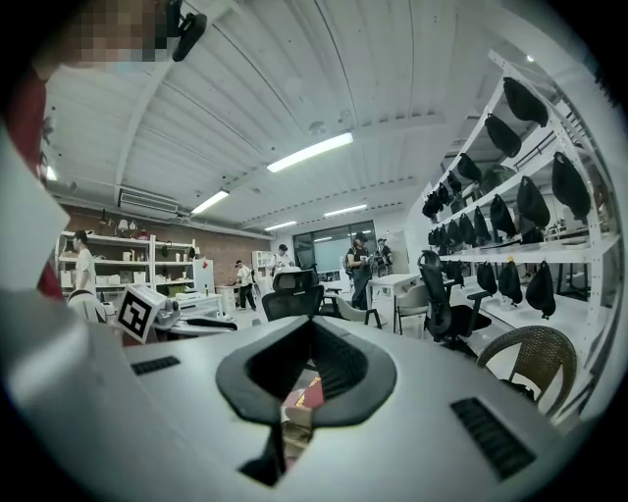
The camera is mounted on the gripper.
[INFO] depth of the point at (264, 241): 5.830 m.
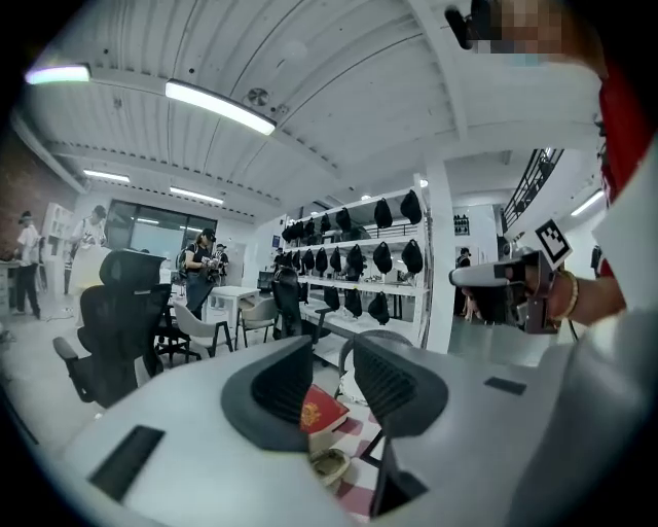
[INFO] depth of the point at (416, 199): 1.093 m.
